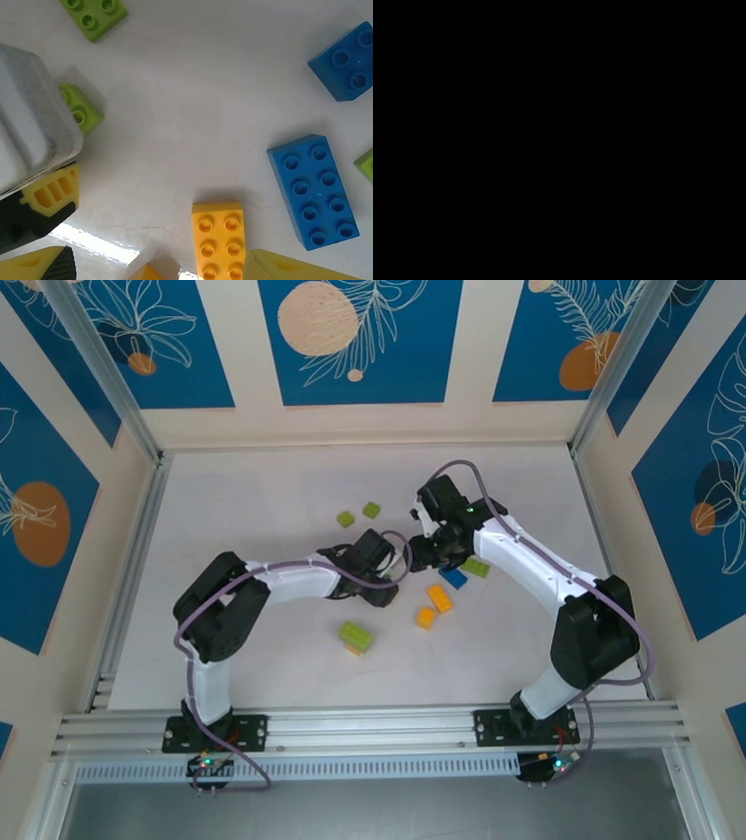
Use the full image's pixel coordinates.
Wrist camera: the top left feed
Prompt: What's the grasp width for the blue brick at column 314, row 191 (millimeters)? Leave out the unit.
Response: 34

Prompt: How long is the blue brick at column 314, row 191 please (millimeters)? Leave out the unit.
Response: 65

Prompt: what is distance of the orange brick at column 219, row 254 to the camera
Report lengths in millimeters. Leave out the unit.
Response: 195

